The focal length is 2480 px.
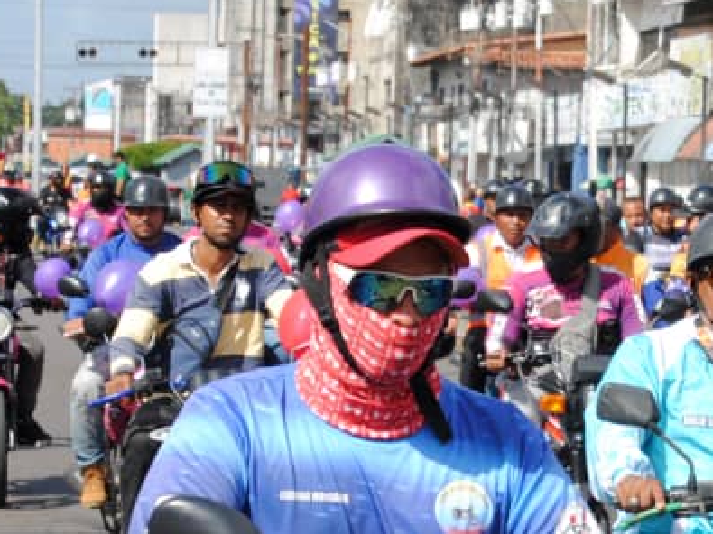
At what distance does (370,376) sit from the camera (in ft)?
12.5

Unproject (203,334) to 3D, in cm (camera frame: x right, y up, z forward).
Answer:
(-65, -29, 1065)

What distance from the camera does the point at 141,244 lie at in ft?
43.8

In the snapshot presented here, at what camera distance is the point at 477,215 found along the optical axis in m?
26.5

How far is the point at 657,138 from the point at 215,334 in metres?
58.7

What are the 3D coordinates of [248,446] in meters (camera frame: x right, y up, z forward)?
(-0.17, -0.28, 3.81)

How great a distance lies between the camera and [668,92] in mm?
69523

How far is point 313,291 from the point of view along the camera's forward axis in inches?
153

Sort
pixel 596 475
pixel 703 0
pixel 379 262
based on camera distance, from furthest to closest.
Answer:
pixel 703 0, pixel 596 475, pixel 379 262

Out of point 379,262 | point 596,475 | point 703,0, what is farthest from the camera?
point 703,0

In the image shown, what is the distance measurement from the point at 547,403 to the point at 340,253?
760cm

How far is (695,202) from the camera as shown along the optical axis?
56.0 feet

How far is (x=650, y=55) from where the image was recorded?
73.9 meters

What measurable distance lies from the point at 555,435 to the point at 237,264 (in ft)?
5.88

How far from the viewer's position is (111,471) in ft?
38.8

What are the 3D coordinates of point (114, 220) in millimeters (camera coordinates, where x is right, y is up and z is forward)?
(-2285, 431, 23791)

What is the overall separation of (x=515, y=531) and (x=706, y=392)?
291cm

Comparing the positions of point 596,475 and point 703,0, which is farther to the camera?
point 703,0

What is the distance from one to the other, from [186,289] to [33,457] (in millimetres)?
6846

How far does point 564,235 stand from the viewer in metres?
12.2

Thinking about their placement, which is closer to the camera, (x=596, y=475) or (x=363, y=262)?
(x=363, y=262)

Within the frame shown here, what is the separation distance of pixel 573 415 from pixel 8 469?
5780 millimetres
